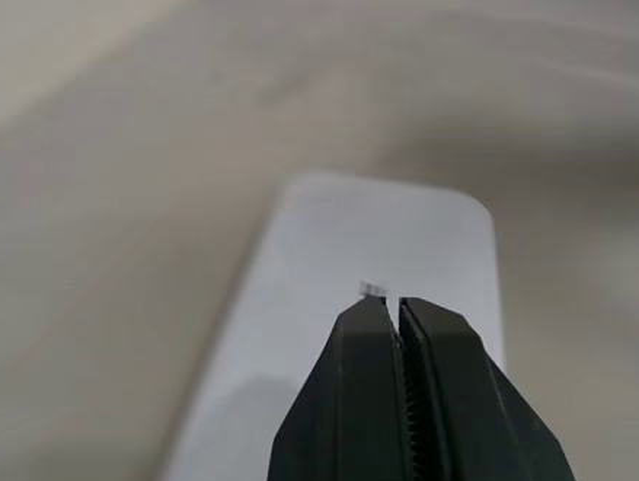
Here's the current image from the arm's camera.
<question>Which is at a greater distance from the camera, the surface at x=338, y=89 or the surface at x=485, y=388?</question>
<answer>It's the surface at x=338, y=89.</answer>
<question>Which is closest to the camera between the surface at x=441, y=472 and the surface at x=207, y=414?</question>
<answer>The closer one is the surface at x=441, y=472.</answer>
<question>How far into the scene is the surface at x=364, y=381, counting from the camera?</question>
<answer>Around 6.9 cm.</answer>
